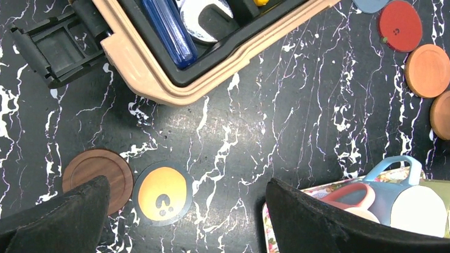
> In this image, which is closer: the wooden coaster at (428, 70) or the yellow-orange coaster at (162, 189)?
the yellow-orange coaster
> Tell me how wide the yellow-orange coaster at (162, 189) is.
82 millimeters
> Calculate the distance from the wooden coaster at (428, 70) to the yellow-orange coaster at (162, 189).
485 millimeters
